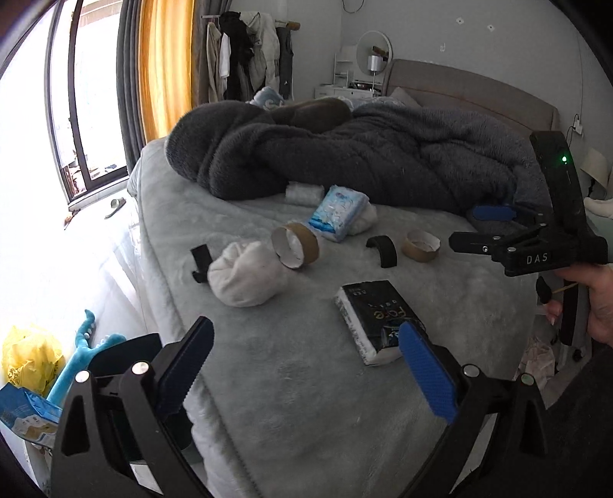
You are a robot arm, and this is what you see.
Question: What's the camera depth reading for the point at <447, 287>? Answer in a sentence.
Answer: The scene depth at the point at <447, 287> is 230 millimeters.

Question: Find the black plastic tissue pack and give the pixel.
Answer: <377, 319>

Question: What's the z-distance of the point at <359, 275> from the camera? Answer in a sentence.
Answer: In this image, the depth of the point at <359, 275> is roughly 240 millimeters.

